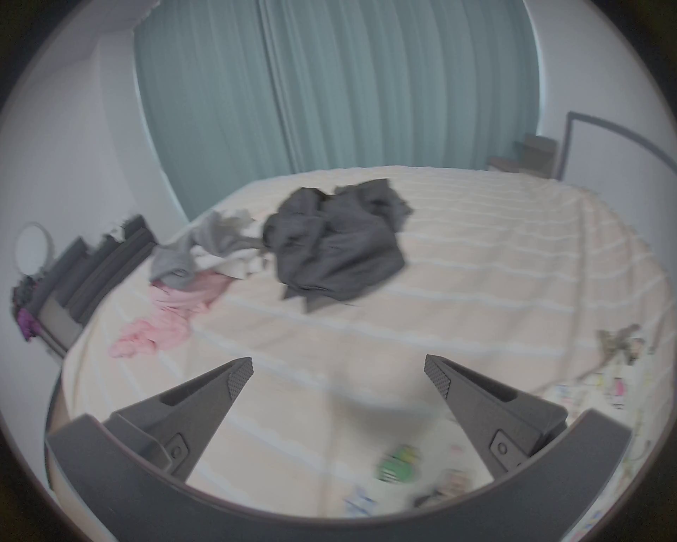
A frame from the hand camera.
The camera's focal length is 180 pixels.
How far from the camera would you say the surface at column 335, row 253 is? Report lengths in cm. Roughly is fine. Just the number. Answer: 26
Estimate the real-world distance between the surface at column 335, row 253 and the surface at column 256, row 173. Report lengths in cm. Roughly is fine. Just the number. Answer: 147
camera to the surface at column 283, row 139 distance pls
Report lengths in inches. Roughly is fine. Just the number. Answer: 43
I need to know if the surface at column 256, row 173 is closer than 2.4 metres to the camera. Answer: Yep
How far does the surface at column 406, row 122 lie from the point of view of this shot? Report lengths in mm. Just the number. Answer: 893
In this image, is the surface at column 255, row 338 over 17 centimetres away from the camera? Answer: Yep
